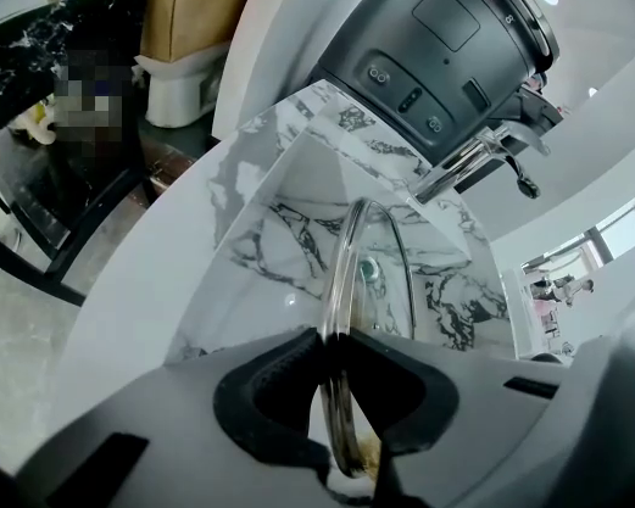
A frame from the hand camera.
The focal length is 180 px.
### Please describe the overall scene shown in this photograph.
A gripper with black jaws holds a clear, rounded object with a shiny rim over a basin with a black-and-white marbled pattern. A metal faucet and a dark grey appliance stand beside the basin. To the left, a black chair frame and a pale floor are visible, and a bright window appears in the background on the right.

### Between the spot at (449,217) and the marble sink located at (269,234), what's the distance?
Approx. 35.0 cm

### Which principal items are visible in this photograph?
Gripper jaws, clear rimmed object, marbled basin, faucet, dark grey appliance, black chair frame, cardboard-coloured box, window.

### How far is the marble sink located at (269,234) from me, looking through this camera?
Approx. 26.6 cm

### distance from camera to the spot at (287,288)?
Approx. 24.5 cm

